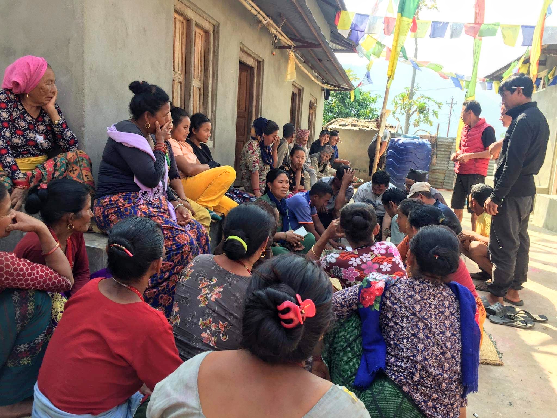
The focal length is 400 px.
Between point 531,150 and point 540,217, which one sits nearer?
point 531,150

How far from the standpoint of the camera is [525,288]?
463 centimetres

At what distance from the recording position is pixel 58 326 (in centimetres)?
149

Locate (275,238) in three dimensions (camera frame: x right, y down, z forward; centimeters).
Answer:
(-3, 27, 364)

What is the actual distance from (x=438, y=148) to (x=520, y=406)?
1529 centimetres

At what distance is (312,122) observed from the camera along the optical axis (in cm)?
1308

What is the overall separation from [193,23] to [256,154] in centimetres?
170

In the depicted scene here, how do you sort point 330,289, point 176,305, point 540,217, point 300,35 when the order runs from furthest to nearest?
point 540,217
point 300,35
point 176,305
point 330,289

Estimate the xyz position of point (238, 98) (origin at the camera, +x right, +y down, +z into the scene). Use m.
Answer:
(-0.69, -1.91, 6.95)

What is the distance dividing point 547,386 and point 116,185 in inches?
128

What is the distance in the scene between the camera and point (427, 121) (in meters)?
23.4

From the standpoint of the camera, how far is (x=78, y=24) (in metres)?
2.86

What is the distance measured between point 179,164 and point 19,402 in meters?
2.34

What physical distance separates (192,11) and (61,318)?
4155 millimetres

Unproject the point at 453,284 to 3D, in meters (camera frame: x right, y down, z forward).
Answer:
(0.79, 0.34, 1.81)

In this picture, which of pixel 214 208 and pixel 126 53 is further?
pixel 214 208

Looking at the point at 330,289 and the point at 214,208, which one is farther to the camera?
the point at 214,208

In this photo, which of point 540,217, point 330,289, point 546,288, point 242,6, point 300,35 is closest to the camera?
point 330,289

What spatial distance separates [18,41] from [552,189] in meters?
11.1

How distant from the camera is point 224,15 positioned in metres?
5.32

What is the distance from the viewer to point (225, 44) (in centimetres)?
545

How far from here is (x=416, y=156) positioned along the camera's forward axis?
1159cm

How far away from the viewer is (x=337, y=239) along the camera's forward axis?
378 centimetres
